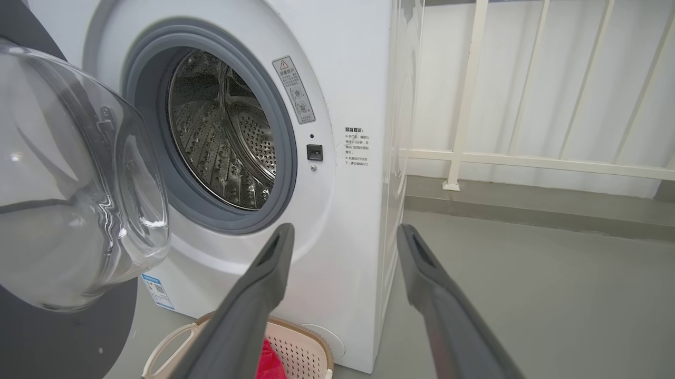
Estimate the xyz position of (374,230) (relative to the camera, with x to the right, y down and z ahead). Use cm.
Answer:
(5.6, 2.6, 37.3)

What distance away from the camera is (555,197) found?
1.148 m

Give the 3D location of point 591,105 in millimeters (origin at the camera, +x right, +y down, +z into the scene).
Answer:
(1065, -451, 1016)

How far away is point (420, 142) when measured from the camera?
130.1 cm

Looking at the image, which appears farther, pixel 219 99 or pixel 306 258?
pixel 219 99

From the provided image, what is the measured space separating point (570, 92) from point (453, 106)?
468 mm

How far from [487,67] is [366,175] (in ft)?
3.798

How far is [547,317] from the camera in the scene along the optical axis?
679 mm

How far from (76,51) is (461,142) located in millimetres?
1232

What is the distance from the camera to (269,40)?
1.050 feet

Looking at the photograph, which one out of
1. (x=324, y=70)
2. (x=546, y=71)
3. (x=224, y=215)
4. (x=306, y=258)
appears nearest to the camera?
(x=324, y=70)

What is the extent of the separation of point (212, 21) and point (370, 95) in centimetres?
23.8

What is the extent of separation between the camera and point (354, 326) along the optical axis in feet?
1.580

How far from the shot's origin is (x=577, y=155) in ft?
3.633

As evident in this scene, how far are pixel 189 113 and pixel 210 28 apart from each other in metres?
0.400

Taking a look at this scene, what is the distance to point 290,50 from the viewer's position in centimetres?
31.7

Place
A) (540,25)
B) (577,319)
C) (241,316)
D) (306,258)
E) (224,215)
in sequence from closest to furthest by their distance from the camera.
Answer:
1. (241,316)
2. (306,258)
3. (224,215)
4. (577,319)
5. (540,25)

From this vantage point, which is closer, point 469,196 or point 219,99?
point 219,99

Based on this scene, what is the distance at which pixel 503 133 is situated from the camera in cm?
119.6

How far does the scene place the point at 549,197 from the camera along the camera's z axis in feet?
3.773

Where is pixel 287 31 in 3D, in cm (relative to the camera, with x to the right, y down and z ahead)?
(-5.6, -21.5, 30.0)

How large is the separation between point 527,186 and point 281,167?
1361 mm

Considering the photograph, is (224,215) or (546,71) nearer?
(224,215)
